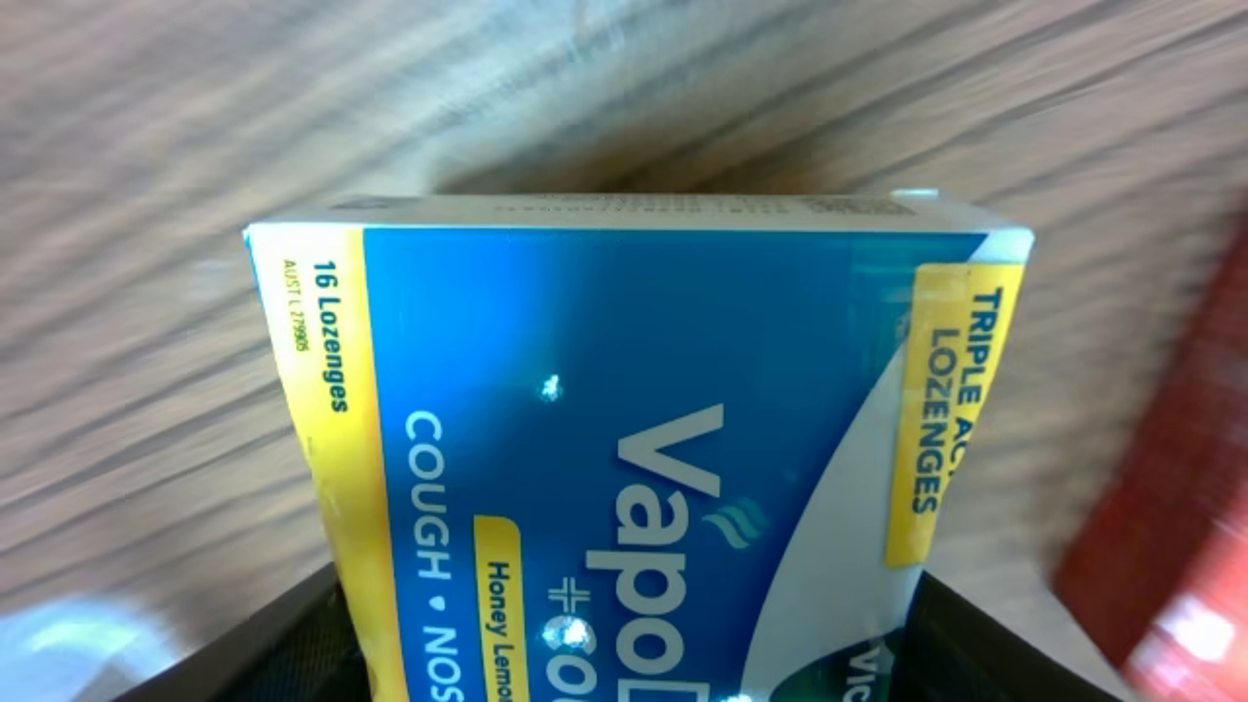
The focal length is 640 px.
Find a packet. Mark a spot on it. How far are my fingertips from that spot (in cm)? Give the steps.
Where the fingertips would meet: pixel (616, 580), depth ≈ 9.5 cm
Packet: pixel (638, 390), depth ≈ 6.6 cm
Forward = object depth - fingertip depth = 6.6 - 9.5 = -2.9 cm
Right of the fingertips ≈ 0.2 cm
Down from the fingertips ≈ -3.0 cm
Straight-line distance = sqrt(forward^2 + right^2 + down^2) = sqrt((-2.9)^2 + 0.2^2 + (-3.0)^2) = 4.2 cm
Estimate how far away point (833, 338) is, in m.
0.063
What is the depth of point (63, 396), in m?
0.133
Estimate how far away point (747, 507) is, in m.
0.068
